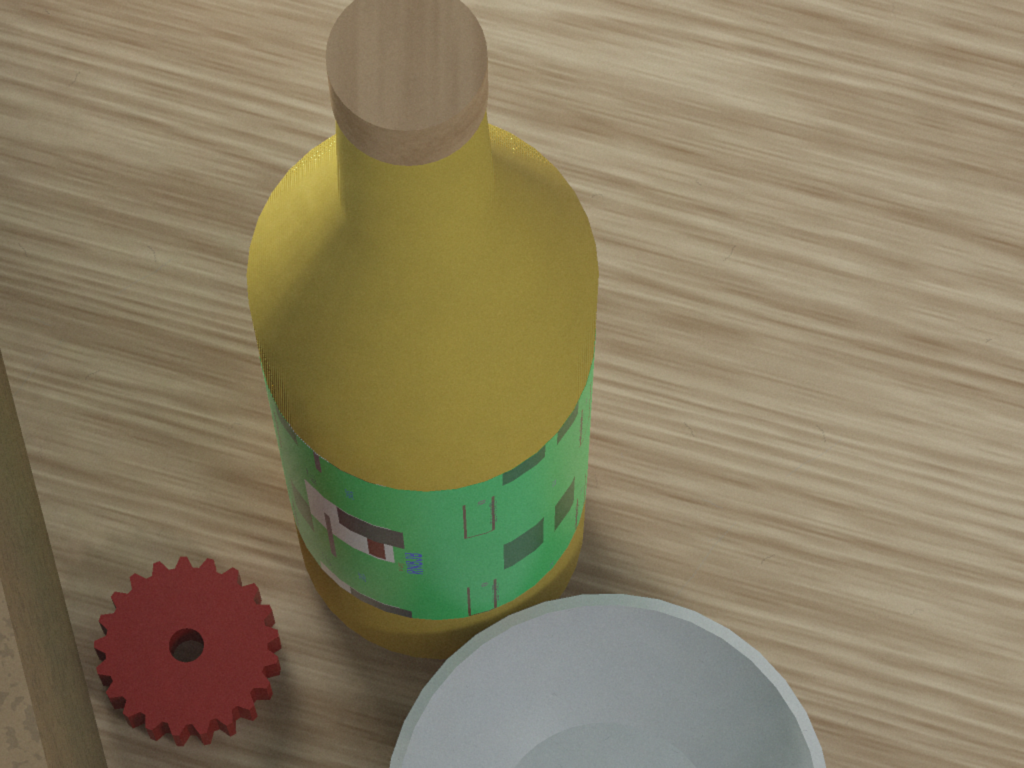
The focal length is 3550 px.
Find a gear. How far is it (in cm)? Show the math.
Position in the image: (176, 621)
Edges: (102, 682), (274, 620)
Apparent size = √((274 - 102)² + (682 - 620)²) = 183 px
Actual size ≈ 4.7 cm
Depth = focal length · actual size / apparent size = 3550 · 4.7 / 183 = 91.2 cm
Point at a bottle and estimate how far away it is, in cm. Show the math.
Position in the image: (426, 340)
Edges: (254, 329), (595, 329)
Apparent size = 595 - 254 = 341 px
Actual size ≈ 7.3 cm
Depth = focal length · actual size / apparent size = 3550 · 7.3 / 341 = 76.0 cm
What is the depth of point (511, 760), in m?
0.92
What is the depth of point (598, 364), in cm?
95.6
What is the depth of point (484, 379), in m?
0.74
